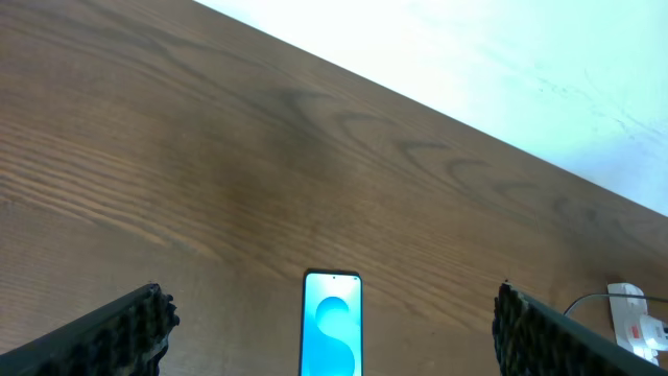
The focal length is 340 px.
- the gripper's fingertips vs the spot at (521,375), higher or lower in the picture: higher
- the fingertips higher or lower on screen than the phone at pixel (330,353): higher
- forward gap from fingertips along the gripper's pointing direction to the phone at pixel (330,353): 19 centimeters
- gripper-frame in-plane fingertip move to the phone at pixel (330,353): left: 1 centimeter, down: 27 centimeters
